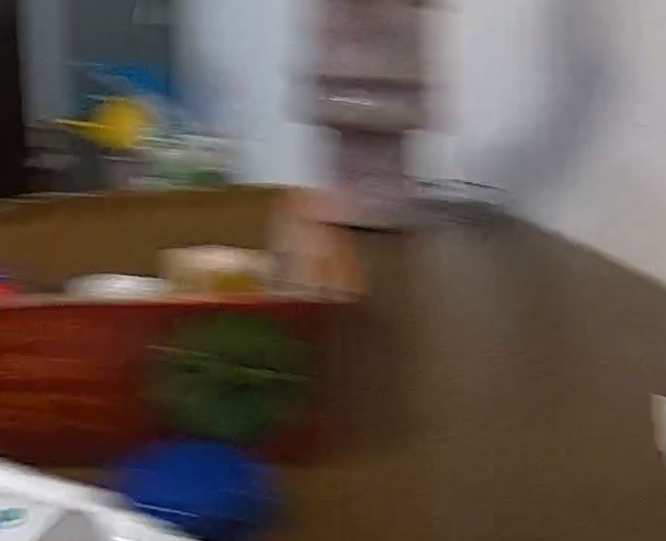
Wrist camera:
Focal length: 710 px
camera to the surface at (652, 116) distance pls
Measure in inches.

Depth: 22 inches.

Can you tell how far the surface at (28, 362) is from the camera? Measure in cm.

Looks like 24 centimeters.

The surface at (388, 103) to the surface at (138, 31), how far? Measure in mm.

I'd say 2641 millimeters.

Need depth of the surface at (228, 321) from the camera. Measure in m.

Estimated at 0.25 meters.

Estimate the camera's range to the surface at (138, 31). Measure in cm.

Somewhere near 294 centimeters.

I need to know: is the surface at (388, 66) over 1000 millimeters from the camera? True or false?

False

